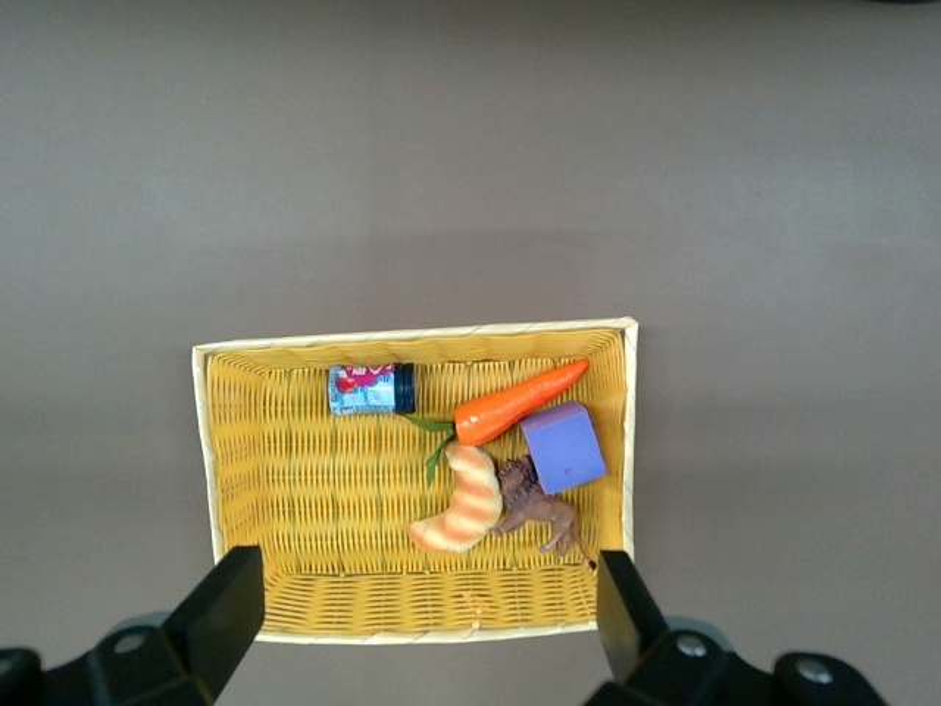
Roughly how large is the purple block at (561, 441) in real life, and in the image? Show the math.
Actual span: about 7.2 cm
Edge pixels: (551, 409), (576, 485)
Span in the image = sqrt((576 - 551)^2 + (485 - 409)^2) = 80 px
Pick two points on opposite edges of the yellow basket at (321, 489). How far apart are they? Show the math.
Actual span: about 28.6 cm
Edge pixels: (414, 331), (433, 641)
Span in the image = sqrt((433 - 414)^2 + (641 - 331)^2) = 311 px
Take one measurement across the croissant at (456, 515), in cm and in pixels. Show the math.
Actual span: about 10.3 cm
Edge pixels: (441, 549), (486, 453)
Span in the image = sqrt((486 - 441)^2 + (549 - 453)^2) = 106 px
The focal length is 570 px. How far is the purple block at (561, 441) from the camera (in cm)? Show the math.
Depth = focal length * actual span / span in the image = 570 * 7.2 / 80 = 51.3 cm
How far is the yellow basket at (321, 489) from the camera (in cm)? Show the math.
Depth = focal length * actual span / span in the image = 570 * 28.6 / 311 = 52.4 cm
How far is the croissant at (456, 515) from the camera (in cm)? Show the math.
Depth = focal length * actual span / span in the image = 570 * 10.3 / 106 = 55.4 cm
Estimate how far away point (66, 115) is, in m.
0.528
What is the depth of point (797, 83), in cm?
53.4
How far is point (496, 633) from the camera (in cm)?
52.0
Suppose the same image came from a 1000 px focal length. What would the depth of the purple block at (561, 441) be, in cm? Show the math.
Depth = focal length * actual span / span in the image = 1000 * 7.2 / 80 = 90.0 cm
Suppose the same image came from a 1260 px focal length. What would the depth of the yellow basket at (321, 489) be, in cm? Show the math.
Depth = focal length * actual span / span in the image = 1260 * 28.6 / 311 = 115.9 cm
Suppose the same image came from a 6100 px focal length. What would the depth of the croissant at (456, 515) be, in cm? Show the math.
Depth = focal length * actual span / span in the image = 6100 * 10.3 / 106 = 592.7 cm
